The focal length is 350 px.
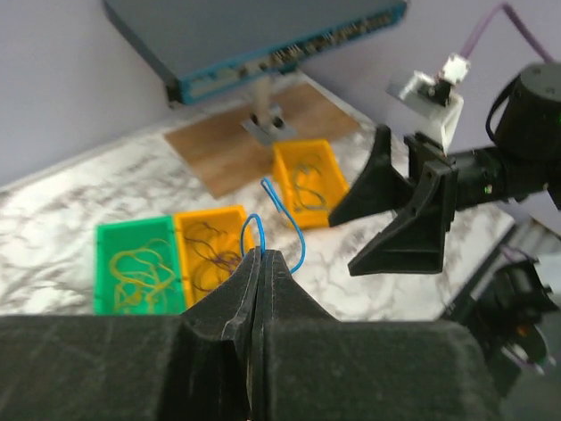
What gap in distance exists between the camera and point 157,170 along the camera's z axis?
744mm

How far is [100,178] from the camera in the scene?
71.2cm

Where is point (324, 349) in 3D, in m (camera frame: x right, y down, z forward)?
(0.004, 0.012, 0.031)

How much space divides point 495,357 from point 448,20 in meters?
0.652

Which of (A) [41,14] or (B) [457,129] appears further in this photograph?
(B) [457,129]

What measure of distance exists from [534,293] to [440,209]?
13.50 inches

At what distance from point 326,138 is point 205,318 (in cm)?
81.5

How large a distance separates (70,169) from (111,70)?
0.722 ft

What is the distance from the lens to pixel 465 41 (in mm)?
712

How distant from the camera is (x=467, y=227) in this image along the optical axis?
756 mm

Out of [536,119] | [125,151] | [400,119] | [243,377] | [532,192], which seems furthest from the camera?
[400,119]

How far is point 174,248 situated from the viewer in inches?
21.45

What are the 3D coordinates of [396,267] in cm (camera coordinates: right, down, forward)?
(10.5, 5.1, 31.6)

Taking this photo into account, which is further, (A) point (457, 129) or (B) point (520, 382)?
(A) point (457, 129)

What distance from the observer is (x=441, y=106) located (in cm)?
29.3

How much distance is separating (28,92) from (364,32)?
592 mm

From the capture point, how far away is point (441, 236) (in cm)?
29.4

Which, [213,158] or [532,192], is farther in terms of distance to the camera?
[213,158]

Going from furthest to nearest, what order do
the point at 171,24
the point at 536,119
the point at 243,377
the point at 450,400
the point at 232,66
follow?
the point at 171,24, the point at 232,66, the point at 536,119, the point at 243,377, the point at 450,400

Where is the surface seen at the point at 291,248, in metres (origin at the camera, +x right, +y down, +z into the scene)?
(0.020, 0.072, 0.666)

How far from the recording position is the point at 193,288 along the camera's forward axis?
0.580 meters

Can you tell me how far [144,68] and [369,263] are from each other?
2.118 ft

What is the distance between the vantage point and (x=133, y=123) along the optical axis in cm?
79.1
